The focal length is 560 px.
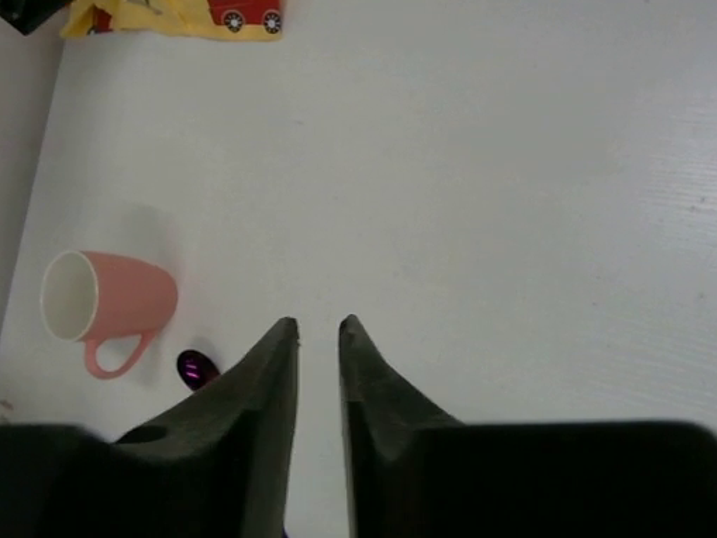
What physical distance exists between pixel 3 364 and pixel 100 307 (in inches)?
13.80

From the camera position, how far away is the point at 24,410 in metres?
0.666

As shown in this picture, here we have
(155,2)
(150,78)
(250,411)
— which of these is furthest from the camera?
(150,78)

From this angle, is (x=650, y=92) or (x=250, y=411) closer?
(x=250, y=411)

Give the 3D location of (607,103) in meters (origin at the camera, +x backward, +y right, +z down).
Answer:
(-0.369, 0.165, -0.110)

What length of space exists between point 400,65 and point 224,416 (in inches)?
16.21

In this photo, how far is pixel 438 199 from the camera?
423 mm

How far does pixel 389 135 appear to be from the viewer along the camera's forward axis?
447 millimetres

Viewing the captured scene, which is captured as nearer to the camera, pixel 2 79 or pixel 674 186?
pixel 674 186

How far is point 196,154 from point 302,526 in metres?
0.360

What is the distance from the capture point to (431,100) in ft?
1.412

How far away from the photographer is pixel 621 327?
1.176 feet

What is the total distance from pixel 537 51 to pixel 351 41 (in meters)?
0.158

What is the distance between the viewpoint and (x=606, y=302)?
0.364 metres

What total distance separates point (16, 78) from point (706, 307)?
75.2 centimetres

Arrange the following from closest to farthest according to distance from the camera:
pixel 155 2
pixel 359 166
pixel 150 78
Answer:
pixel 359 166 → pixel 155 2 → pixel 150 78

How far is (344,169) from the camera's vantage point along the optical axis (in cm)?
46.6

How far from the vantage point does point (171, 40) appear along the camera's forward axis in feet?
1.910

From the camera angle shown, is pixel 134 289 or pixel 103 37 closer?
pixel 134 289

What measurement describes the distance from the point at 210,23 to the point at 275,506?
21.21 inches

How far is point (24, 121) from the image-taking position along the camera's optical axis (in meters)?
0.681

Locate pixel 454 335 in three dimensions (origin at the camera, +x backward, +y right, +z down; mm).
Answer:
(-412, 70, 49)

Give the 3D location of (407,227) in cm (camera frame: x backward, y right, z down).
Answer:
(-43.4, 3.8, -3.2)
